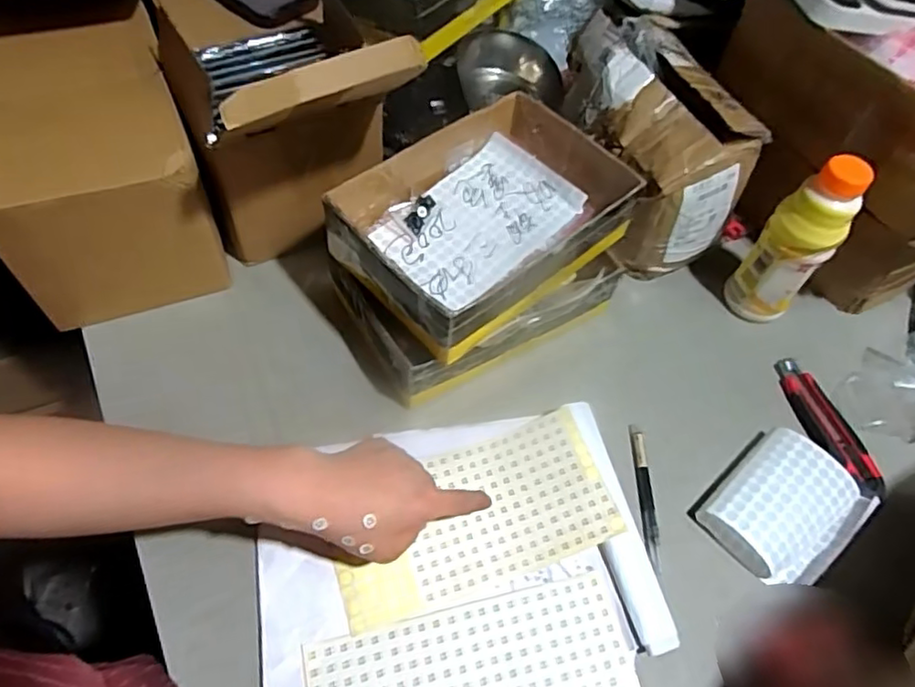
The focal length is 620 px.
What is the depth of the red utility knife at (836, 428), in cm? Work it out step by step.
Edge pixels: (777, 361), (881, 499)
Real span parallel to the image plane ≈ 17.1 cm
Apparent span = √((881 − 777)² + (499 − 361)²) = 173 px
Depth = focal length × real span / apparent span = 620 × 17.1 / 173 = 61.3 cm
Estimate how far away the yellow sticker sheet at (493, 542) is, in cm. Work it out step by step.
Edge pixels: (336, 577), (598, 466)
Real span parallel to the image plane ≈ 24.5 cm
Apparent span = √((598 − 336)² + (577 − 466)²) = 285 px
Depth = focal length × real span / apparent span = 620 × 24.5 / 285 = 53.3 cm
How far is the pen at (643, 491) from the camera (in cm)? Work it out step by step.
Edge pixels: (636, 426), (656, 573)
Real span parallel to the image plane ≈ 13.6 cm
Apparent span = √((656 − 636)² + (573 − 426)²) = 148 px
Depth = focal length × real span / apparent span = 620 × 13.6 / 148 = 57.0 cm
